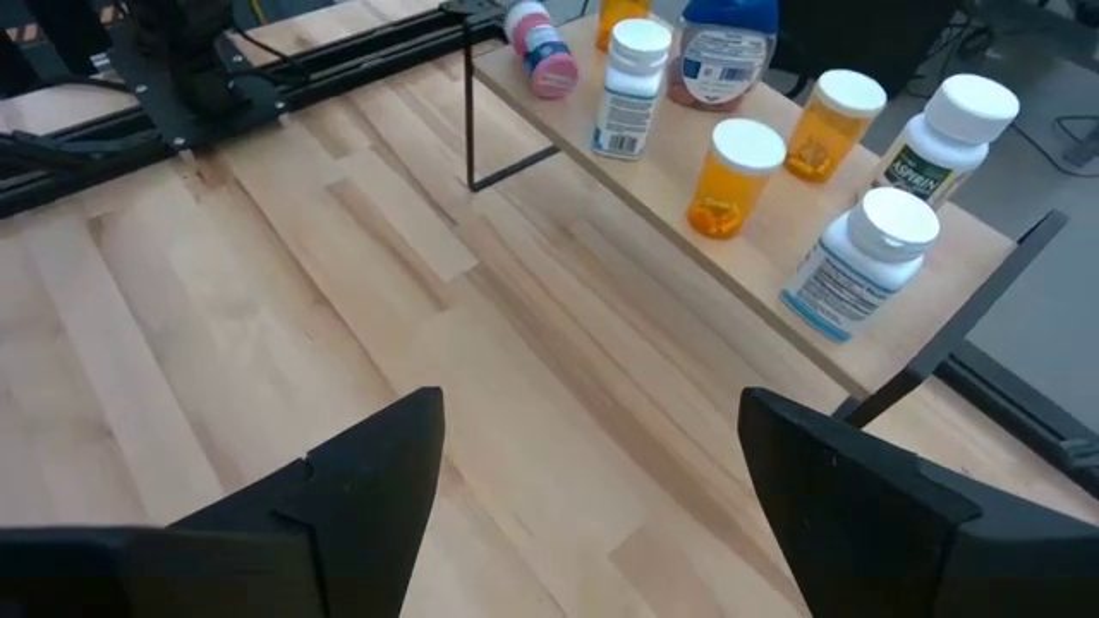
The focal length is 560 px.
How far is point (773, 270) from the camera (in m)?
0.364
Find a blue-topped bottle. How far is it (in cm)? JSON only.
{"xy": [730, 26], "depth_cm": 39.6}
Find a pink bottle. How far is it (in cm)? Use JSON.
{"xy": [543, 52], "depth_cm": 42.1}
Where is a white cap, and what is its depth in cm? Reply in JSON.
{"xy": [971, 110], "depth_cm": 32.2}
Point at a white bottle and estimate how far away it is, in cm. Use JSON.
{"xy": [864, 258], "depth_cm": 28.9}
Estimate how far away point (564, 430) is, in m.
0.446
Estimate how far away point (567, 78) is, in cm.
43.8
